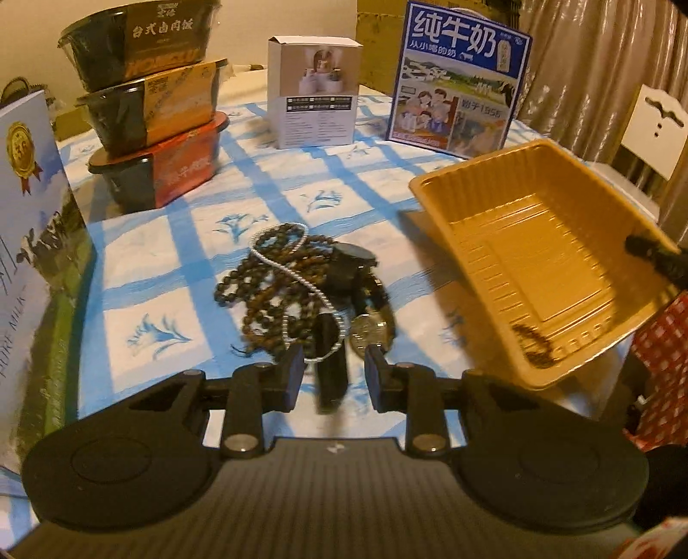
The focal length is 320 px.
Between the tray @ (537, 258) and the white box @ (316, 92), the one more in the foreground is the tray.
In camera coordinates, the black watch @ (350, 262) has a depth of 28.1 centimeters.
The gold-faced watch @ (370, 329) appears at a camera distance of 23.9 centimeters.
